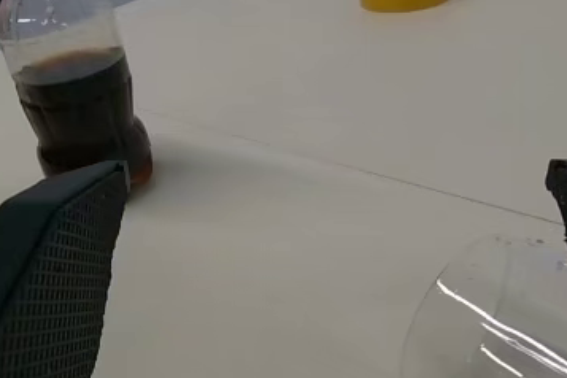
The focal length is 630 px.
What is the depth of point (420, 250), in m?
0.270
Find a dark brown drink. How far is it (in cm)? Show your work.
Pixel: (72, 92)
Edges: (38, 136), (131, 110)
Size in the image = √((131 - 38)² + (136 - 110)²) = 97 px
True size ≈ 5.0 cm
Distance = focal length · true size / size in the image = 630 · 5.0 / 97 = 32.5 cm
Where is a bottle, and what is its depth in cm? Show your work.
Pixel: (57, 37)
Edges: (7, 62), (118, 33)
Size in the image = √((118 - 7)² + (62 - 33)²) = 115 px
True size ≈ 5.7 cm
Distance = focal length · true size / size in the image = 630 · 5.7 / 115 = 31.2 cm
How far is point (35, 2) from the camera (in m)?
0.309
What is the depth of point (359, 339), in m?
0.227
